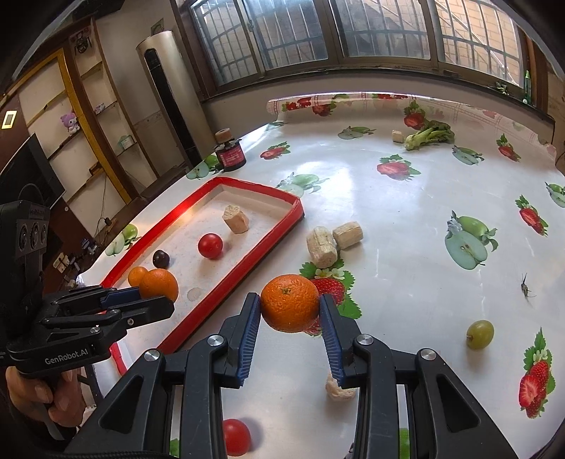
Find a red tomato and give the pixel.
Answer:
(236,436)

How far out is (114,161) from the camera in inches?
54.37

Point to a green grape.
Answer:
[479,334]

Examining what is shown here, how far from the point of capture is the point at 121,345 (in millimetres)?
196

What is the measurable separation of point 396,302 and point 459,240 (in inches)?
4.63

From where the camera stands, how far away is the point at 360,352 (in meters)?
0.074

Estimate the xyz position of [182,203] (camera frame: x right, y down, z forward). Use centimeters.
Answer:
(-18.5, -6.9, 34.4)

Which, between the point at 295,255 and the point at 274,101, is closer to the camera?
the point at 295,255

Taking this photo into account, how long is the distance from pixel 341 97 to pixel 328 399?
577 mm

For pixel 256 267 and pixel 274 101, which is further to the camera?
pixel 274 101

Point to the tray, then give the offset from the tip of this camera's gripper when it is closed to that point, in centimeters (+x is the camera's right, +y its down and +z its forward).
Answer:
[245, 269], offset (-4.6, -0.8, 9.6)

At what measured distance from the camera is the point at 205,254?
256 millimetres

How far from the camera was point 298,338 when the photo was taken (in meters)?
0.178

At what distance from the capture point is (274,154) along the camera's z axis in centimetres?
45.2

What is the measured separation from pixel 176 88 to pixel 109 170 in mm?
947

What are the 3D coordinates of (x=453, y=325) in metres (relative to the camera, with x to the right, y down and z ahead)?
(0.148, 0.074, 0.142)

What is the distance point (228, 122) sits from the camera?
1.770 meters

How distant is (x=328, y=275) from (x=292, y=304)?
108 millimetres

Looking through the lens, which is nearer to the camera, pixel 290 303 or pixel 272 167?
pixel 290 303

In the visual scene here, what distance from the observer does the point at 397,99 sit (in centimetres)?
37.4
